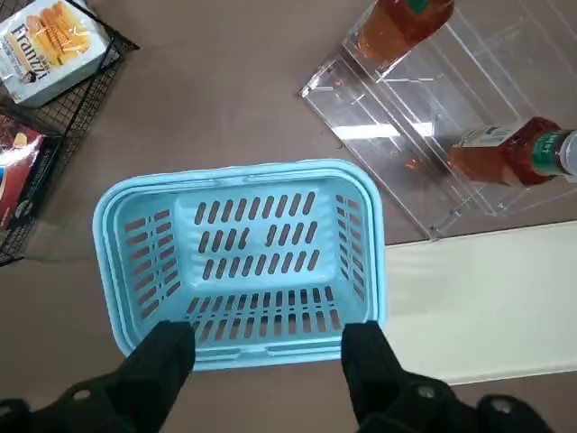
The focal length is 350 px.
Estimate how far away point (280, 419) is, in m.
0.627
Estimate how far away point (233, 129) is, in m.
0.540
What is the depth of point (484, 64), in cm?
52.2
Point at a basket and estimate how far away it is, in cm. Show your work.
Pixel: (239, 179)
Opposite edges: (101, 279), (385, 254)
Apparent size = √((385 - 101)² + (279 - 254)²) = 285 px
True size ≈ 32.1 cm
Distance = focal length × true size / apparent size = 350 × 32.1 / 285 = 39.4 cm
